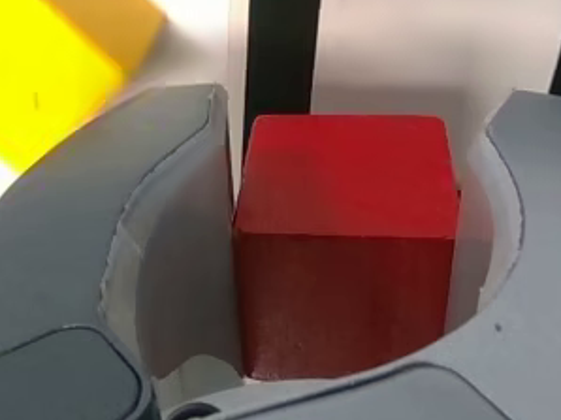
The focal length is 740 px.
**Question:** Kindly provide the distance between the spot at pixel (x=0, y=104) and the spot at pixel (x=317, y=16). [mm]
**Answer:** around 81 mm

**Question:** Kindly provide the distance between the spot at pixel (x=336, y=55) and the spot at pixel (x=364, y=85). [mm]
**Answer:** around 12 mm

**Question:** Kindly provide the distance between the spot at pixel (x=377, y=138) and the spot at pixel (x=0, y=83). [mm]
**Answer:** around 83 mm

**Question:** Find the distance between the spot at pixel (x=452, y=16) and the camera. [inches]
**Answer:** around 7.3 in

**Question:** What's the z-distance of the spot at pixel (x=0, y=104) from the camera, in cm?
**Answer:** around 16.0 cm

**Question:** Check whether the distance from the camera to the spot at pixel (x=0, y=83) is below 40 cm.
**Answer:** yes

